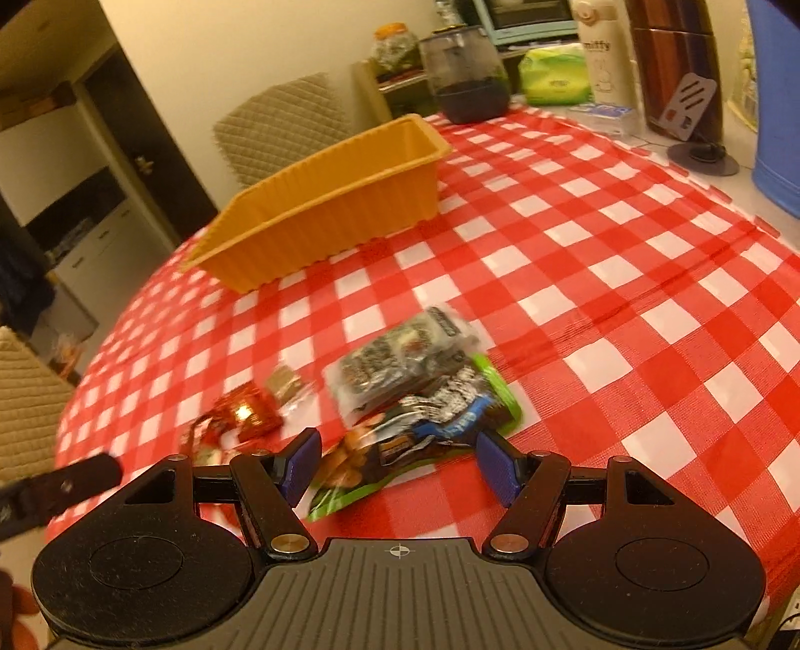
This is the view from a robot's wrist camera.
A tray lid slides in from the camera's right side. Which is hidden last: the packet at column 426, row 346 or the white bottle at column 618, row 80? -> The packet
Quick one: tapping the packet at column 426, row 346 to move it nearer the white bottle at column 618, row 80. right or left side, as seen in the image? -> Left
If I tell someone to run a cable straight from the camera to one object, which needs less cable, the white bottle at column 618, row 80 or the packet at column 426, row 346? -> The packet
